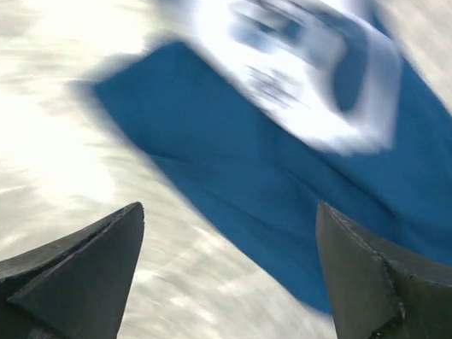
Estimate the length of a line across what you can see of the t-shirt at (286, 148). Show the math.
Real span ~ 23.0 cm
Opposite edges: (193, 204), (416, 72)
Apparent span = sqrt((416 - 193)**2 + (204 - 72)**2) = 259 px
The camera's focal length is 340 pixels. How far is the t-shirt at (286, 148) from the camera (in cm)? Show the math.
Distance = focal length * real span / apparent span = 340 * 23.0 / 259 = 30.2 cm
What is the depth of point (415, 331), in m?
0.063
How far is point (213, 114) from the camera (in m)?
0.283
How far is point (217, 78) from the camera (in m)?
0.289
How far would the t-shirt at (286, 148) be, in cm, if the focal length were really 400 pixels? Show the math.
Distance = focal length * real span / apparent span = 400 * 23.0 / 259 = 35.5 cm
